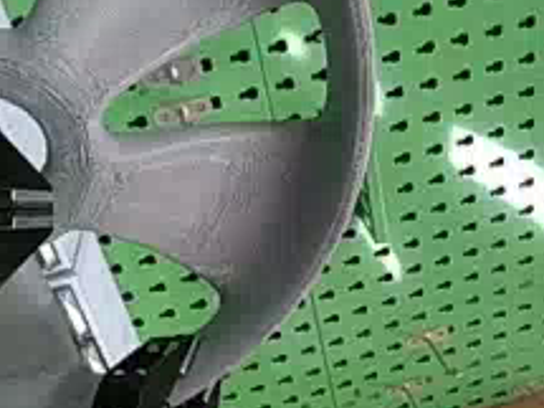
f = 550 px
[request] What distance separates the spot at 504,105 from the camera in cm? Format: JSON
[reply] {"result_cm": 79.4}
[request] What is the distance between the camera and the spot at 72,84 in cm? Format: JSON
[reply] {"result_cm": 17.6}
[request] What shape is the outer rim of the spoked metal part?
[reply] Round, a curved arc
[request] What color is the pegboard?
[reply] The pegboard is green.
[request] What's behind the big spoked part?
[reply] A perforated pegboard panel is behind it.
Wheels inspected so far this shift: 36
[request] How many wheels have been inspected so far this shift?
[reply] 36 wheels have been inspected so far this shift.
